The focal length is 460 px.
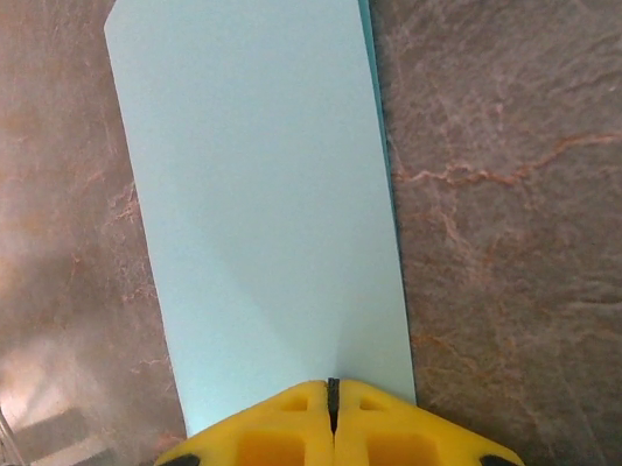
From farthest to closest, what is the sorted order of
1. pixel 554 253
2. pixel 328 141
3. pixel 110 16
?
pixel 110 16 > pixel 328 141 > pixel 554 253

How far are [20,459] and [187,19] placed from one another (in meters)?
0.588

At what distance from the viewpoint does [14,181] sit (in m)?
0.312

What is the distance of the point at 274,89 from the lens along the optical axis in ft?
0.307

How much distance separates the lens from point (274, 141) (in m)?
0.096

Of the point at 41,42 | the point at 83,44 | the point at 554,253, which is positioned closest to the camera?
the point at 554,253

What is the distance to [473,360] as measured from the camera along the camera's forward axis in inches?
2.76

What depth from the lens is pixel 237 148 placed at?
0.349 ft

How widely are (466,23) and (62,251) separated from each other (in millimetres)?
244

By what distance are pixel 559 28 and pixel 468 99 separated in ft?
0.047

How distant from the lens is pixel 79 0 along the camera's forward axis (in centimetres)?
17.4

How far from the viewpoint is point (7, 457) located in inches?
23.83

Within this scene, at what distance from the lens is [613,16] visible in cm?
5.0

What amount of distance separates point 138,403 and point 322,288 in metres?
0.140

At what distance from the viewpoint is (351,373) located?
90 mm

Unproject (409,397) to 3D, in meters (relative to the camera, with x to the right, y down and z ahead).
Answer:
(0.018, 0.030, 0.081)

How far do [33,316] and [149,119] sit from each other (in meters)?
0.268

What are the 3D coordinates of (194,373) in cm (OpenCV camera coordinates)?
(-3.7, 4.4, 14.6)

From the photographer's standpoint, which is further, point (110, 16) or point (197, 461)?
point (110, 16)

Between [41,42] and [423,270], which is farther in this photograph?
[41,42]

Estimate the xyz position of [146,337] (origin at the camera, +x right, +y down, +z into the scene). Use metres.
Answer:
(-0.062, 0.039, 0.175)

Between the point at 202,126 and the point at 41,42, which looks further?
the point at 41,42
